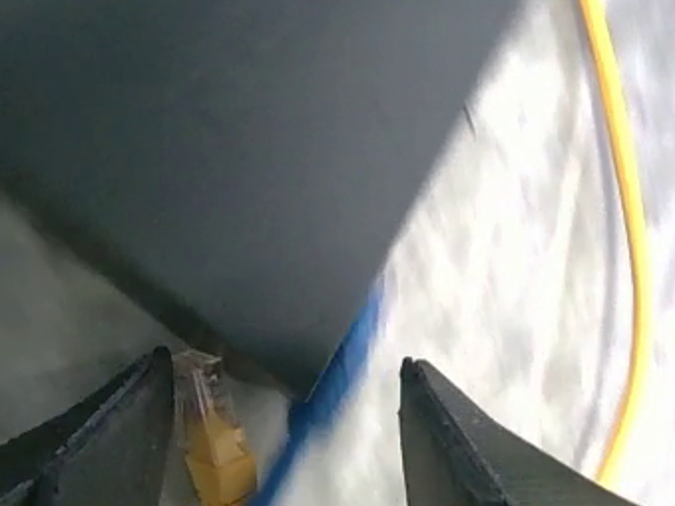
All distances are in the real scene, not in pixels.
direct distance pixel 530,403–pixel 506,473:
163 mm
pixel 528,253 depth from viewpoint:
236 mm
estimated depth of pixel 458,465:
92 mm
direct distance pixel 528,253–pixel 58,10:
160 mm
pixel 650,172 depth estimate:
284 mm
